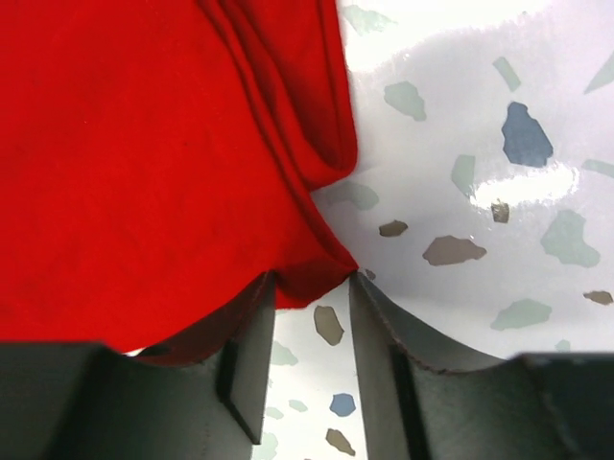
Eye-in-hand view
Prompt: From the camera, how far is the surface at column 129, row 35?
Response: Depth: 0.13m.

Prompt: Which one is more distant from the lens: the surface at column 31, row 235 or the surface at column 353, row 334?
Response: The surface at column 31, row 235 sits farther back.

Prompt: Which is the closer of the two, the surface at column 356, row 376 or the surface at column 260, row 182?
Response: The nearer one is the surface at column 356, row 376.

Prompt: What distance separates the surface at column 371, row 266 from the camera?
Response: 0.15m from the camera.

